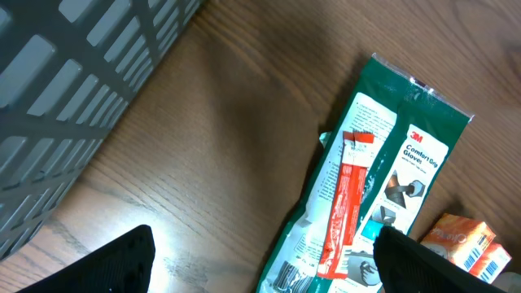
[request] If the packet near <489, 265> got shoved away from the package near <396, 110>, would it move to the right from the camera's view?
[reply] yes
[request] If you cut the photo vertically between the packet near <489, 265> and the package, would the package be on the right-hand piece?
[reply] no
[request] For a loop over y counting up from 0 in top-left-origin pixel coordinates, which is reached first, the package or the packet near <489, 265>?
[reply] the package
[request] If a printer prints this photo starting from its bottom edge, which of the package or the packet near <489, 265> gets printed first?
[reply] the packet
